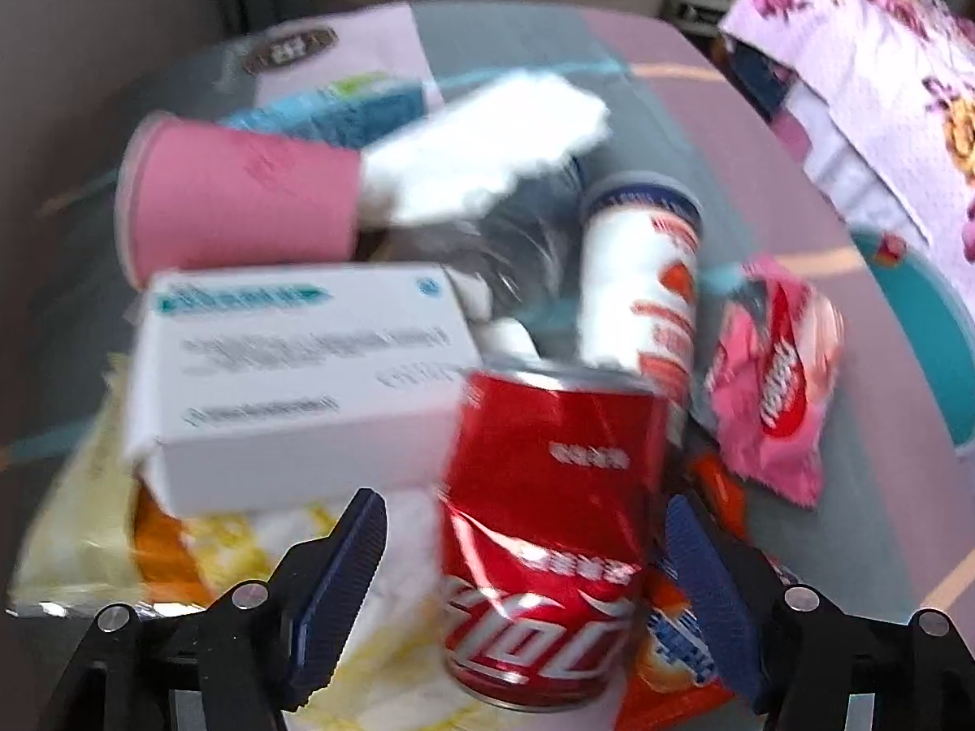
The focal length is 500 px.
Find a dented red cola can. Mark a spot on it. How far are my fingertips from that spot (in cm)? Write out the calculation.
Where the fingertips would meet: at (521, 504), depth ≈ 13.1 cm
Dented red cola can: at (544, 537), depth ≈ 11.8 cm
Forward = object depth − fingertip depth = 11.8 − 13.1 = -1.3 cm
Right of the fingertips ≈ 0.6 cm
Down from the fingertips ≈ 0.5 cm
Straight-line distance = √(forward² + right² + down²) = √((-1.3)² + 0.6² + 0.5²) = 1.5 cm
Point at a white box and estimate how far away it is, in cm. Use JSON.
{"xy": [301, 374], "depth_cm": 13.1}
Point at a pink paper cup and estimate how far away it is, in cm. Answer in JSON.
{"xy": [236, 203], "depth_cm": 13.9}
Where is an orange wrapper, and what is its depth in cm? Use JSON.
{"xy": [665, 673], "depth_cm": 12.6}
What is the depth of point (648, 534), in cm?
12.4
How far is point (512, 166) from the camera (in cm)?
16.0
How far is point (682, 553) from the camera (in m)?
0.10
